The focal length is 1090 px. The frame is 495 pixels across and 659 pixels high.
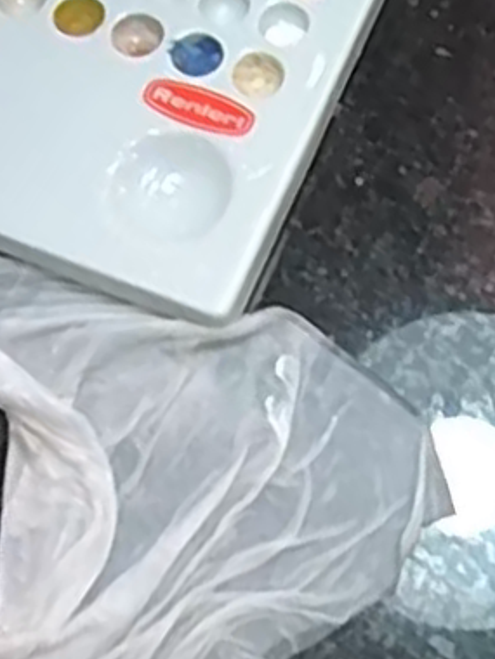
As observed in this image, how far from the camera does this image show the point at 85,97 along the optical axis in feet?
0.72

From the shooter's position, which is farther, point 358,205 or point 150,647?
point 358,205

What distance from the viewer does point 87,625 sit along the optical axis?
7.61 inches

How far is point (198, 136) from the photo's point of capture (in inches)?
8.36

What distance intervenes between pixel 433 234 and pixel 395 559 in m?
0.06

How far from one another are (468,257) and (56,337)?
0.08 m

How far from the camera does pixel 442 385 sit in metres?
0.20

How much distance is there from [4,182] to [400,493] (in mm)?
95

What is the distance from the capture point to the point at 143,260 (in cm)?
20.4

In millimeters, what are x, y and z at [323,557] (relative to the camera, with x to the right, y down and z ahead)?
(13, 39, 194)

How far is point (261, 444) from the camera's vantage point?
201 millimetres

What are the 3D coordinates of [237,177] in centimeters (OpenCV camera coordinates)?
(-0.2, -2.9, 20.8)

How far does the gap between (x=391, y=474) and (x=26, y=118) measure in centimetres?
9.9

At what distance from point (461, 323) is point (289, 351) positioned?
33 mm

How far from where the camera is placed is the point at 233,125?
0.21 meters

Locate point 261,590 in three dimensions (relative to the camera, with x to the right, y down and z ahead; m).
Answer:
(0.003, 0.044, 0.193)

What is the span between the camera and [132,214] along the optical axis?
20.8 cm

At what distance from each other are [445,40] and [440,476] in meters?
0.09

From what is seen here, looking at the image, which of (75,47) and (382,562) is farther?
(75,47)

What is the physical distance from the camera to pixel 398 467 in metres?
0.20
